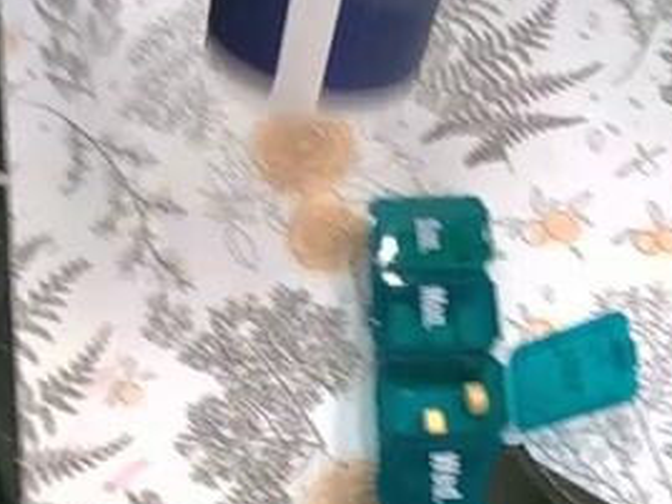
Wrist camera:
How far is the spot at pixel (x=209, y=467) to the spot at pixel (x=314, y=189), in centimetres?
11.4 cm
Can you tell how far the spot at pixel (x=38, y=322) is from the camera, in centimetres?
34.1 cm
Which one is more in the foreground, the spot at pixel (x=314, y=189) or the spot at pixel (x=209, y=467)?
The spot at pixel (x=209, y=467)
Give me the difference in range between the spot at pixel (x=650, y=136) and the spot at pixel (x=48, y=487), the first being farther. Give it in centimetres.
7.2 cm
